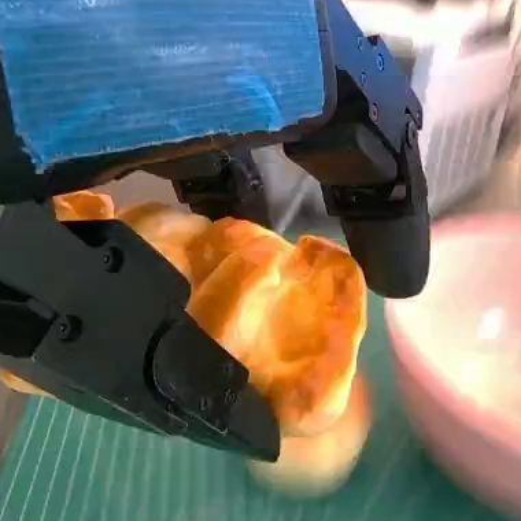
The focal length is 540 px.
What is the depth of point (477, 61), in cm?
168.0
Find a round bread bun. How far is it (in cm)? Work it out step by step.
Location: (316, 464)
Opposite edges: (274, 490), (369, 414)
Size in pixels = sqrt((369 - 274)**2 + (490 - 414)**2) = 122 px
Actual size ~ 6.5 cm
Depth = focal length * actual size / size in pixels = 540 * 6.5 / 122 = 28.8 cm
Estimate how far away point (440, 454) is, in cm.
27.5
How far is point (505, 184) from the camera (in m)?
2.122
